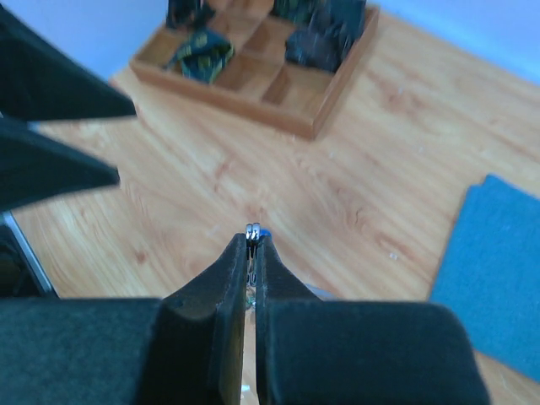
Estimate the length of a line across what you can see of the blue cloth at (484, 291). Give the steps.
True size ≈ 20.2 cm
Edges: (484, 181), (484, 353)
Size in pixels = 353 - 181 = 172 px
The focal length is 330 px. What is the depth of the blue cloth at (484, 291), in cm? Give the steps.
Depth = focal length × true size / size in pixels = 330 × 20.2 / 172 = 38.8 cm
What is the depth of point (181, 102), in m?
0.56
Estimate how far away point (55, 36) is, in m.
0.57
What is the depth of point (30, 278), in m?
0.45
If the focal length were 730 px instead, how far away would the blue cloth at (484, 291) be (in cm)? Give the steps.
Depth = focal length × true size / size in pixels = 730 × 20.2 / 172 = 85.7 cm
